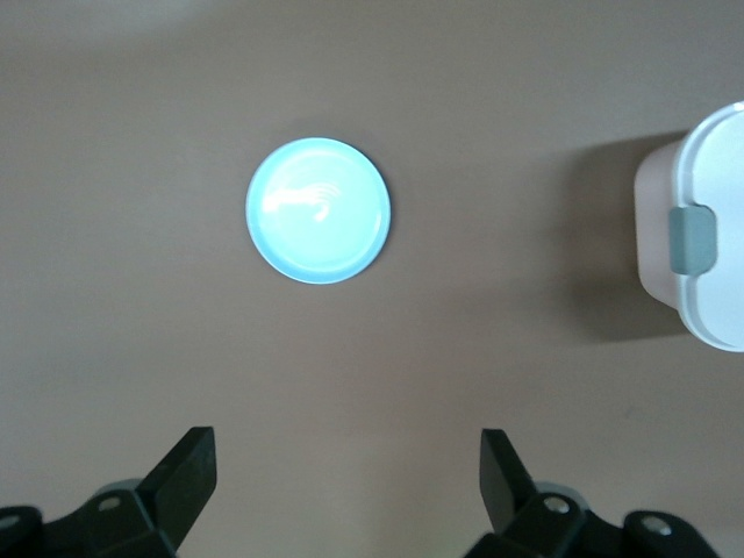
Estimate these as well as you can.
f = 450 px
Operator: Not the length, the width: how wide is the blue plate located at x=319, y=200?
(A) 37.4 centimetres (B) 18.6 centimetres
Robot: B
